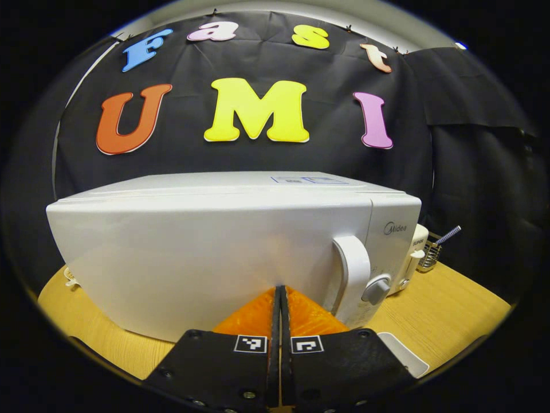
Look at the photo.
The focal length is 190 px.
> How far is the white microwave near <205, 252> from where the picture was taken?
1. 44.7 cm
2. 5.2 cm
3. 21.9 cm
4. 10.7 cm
4
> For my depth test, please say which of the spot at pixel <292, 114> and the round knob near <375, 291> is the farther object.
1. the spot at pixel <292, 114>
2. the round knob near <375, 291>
1
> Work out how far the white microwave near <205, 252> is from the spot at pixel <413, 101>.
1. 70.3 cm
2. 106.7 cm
2
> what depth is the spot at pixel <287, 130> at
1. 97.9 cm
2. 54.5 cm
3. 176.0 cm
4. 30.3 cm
2
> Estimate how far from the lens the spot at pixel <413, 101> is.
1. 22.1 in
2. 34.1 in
1
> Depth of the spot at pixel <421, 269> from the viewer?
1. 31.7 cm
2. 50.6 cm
1
